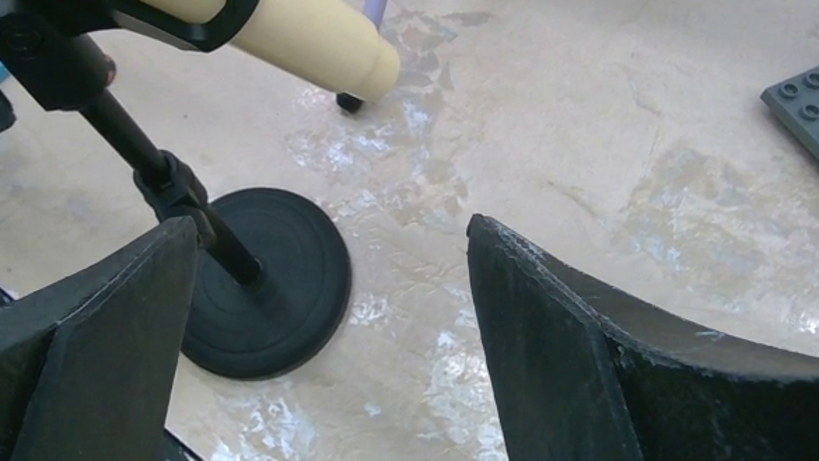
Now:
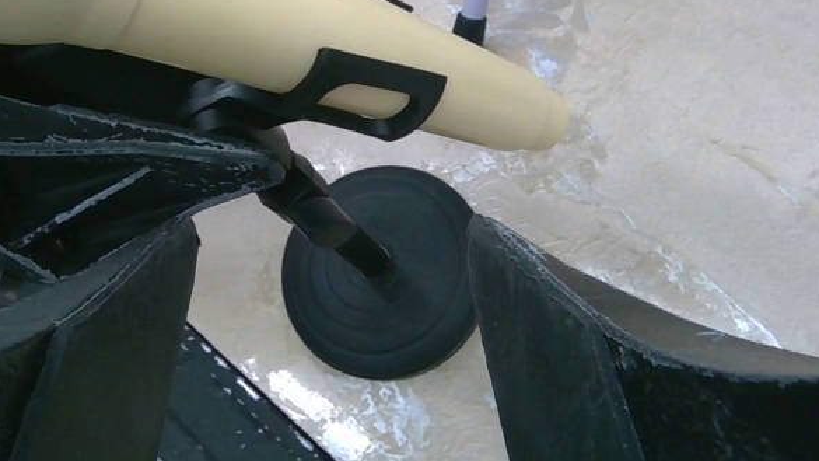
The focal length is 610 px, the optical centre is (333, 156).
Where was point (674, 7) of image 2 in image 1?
[519, 74]
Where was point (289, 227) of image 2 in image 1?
hidden
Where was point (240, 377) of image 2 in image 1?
hidden
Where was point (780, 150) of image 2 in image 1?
[598, 190]
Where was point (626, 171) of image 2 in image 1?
[483, 207]
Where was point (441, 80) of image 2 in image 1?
moved
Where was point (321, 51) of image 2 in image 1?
moved
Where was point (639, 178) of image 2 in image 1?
[493, 212]
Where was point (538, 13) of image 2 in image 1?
[412, 73]
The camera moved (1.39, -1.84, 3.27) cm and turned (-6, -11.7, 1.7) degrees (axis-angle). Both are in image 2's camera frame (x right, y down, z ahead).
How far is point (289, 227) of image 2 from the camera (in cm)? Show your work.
Match in image 1: hidden, so can't triangulate
Depth by eye ≈ 36.5 cm
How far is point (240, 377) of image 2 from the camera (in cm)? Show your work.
Match in image 1: hidden, so can't triangulate
Depth by eye ≈ 33.8 cm
